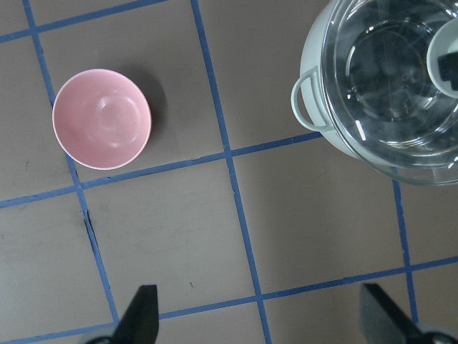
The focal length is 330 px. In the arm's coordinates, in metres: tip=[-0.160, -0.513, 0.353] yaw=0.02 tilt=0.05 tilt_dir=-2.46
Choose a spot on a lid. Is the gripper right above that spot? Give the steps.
Lid: at (395, 117)
Where the gripper would land: (248, 179)
Gap right in the picture: about 0.200 m
Gap up in the picture: about 0.089 m
Picture right, in the arm's axes = (cos(yaw), sin(yaw)) = (cos(0.02), sin(0.02)) = (1.000, 0.020)
Picture up, in the arm's axes = (-sin(yaw), cos(yaw)) = (-0.020, 1.000)
Move = gap right * picture right + gap up * picture up = 0.200 * (1.000, 0.020) + 0.089 * (-0.020, 1.000) = (0.198, 0.093) m
Goal = tip + move = (-0.160, -0.513) + (0.198, 0.093) = (0.038, -0.420) m
Length of the move = sqrt(0.198^2 + 0.093^2) = 0.219 m
Lined up (within 0.02 m)? 0.219 >= 0.02, so no
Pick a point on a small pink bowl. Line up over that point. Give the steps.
Small pink bowl: at (101, 111)
Where the gripper would land: (248, 179)
Gap right in the picture: about -0.217 m
Gap up in the picture: about 0.104 m
Picture right, in the arm's axes = (cos(yaw), sin(yaw)) = (cos(0.02), sin(0.02)) = (1.000, 0.020)
Picture up, in the arm's axes = (-sin(yaw), cos(yaw)) = (-0.020, 1.000)
Move = gap right * picture right + gap up * picture up = -0.217 * (1.000, 0.020) + 0.104 * (-0.020, 1.000) = (-0.219, 0.100) m
Goal = tip + move = (-0.160, -0.513) + (-0.219, 0.100) = (-0.379, -0.413) m
Length of the move = sqrt((-0.219)^2 + 0.100^2) = 0.241 m
Lined up before the move (within 0.02 m)? 0.241 >= 0.02, so no
